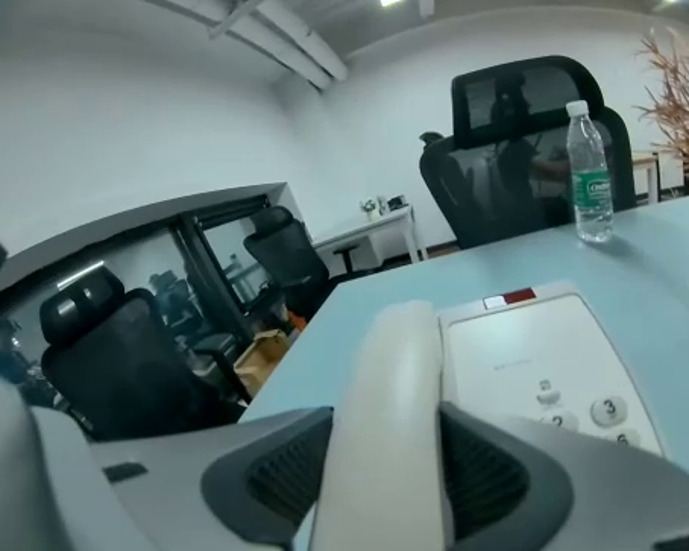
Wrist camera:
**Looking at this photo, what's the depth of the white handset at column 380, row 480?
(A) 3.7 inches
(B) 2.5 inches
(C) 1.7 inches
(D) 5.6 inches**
B

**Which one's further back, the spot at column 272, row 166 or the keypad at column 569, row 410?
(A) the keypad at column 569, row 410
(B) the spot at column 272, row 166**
B

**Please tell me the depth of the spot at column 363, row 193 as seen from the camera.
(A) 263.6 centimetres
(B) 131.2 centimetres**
A

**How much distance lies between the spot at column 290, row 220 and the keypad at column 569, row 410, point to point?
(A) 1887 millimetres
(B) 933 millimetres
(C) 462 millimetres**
A

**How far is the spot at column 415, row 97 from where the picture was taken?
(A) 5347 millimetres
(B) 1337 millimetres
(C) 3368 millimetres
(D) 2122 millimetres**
D

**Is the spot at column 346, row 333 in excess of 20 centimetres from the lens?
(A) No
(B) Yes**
B

